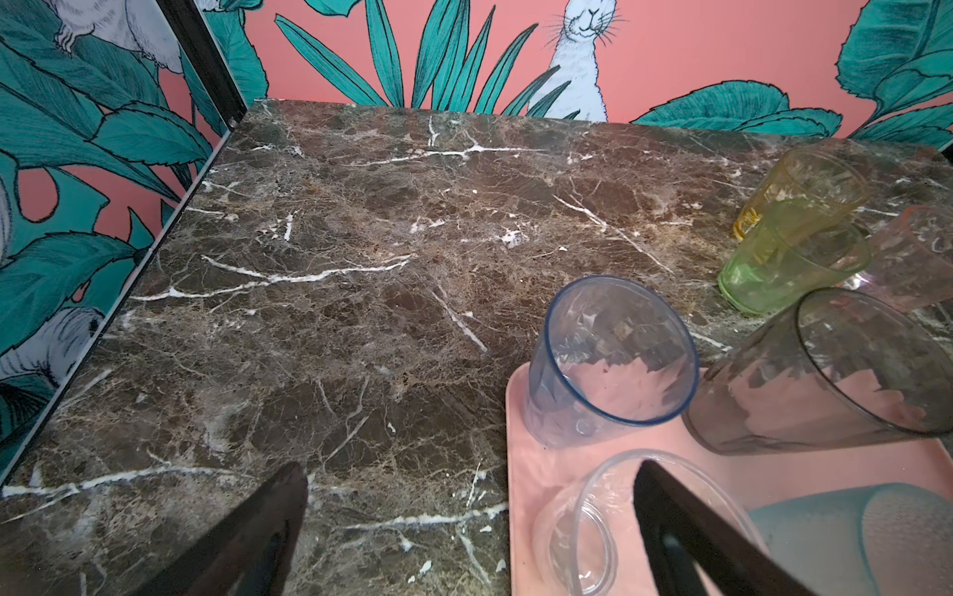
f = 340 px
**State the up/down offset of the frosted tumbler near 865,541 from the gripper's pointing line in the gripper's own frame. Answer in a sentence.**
You need 8.8 centimetres down.

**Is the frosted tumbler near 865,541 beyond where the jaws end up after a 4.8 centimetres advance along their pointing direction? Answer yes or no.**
no

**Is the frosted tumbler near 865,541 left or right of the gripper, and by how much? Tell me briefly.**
Should be 19.4 centimetres right.

